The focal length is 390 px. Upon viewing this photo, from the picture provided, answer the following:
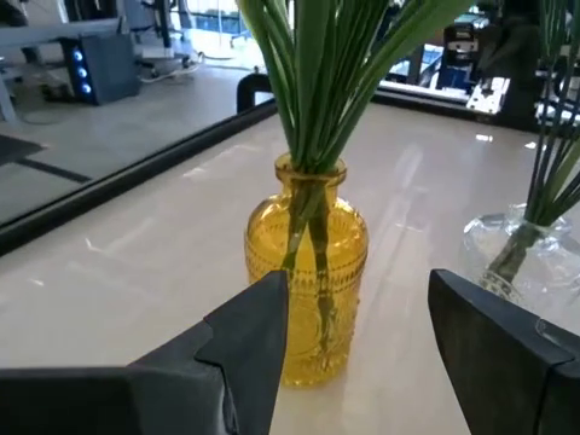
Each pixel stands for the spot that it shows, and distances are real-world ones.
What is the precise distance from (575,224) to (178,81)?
14.391 feet

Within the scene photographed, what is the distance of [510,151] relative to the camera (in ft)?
1.798

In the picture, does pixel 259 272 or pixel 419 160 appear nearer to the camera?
pixel 259 272

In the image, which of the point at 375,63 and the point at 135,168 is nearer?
the point at 375,63

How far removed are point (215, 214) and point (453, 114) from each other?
19.55 inches

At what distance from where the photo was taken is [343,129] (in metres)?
0.154

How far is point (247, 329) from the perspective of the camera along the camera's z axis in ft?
0.236

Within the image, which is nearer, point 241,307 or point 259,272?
point 241,307

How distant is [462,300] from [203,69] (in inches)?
198.01

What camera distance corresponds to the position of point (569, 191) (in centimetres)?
18.5

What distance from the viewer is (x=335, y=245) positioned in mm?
184

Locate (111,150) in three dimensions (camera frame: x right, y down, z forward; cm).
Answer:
(-117.4, -44.4, 269.6)

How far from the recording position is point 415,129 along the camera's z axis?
2.025 feet

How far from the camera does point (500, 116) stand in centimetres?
62.7

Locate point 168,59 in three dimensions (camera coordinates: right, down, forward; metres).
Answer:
(-1.356, -1.773, 4.531)

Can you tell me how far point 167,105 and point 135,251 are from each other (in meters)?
3.475

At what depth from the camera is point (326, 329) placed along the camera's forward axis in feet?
0.671

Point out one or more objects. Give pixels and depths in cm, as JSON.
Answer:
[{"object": "yellow vase", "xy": [308, 284], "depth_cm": 18.7}]
